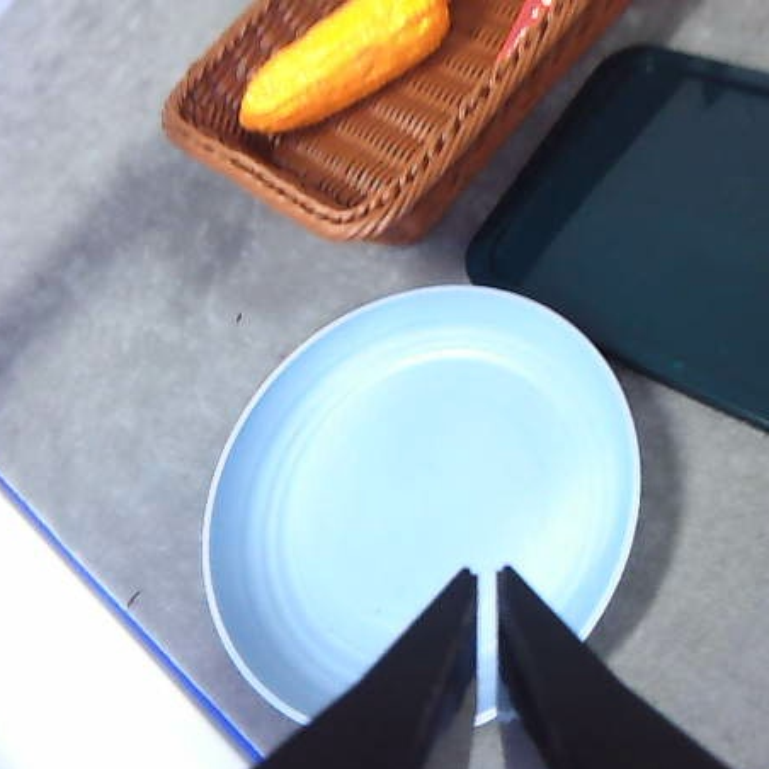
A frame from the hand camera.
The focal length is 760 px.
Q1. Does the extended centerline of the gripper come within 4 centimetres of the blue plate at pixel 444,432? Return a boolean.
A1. False

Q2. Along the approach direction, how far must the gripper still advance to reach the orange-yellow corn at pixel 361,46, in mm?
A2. Around 369 millimetres to go.

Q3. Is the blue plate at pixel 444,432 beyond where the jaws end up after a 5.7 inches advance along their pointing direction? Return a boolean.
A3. True

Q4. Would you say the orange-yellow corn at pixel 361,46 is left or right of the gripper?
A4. I'm going with left.

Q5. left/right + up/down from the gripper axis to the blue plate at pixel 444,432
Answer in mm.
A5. In the gripper frame, pointing the fingers straight at the blue plate at pixel 444,432 calls for a shift of 18 millimetres left and 68 millimetres down.

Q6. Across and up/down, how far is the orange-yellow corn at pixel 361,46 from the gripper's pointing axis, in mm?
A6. It's 68 millimetres left and 104 millimetres up in the gripper's frame.

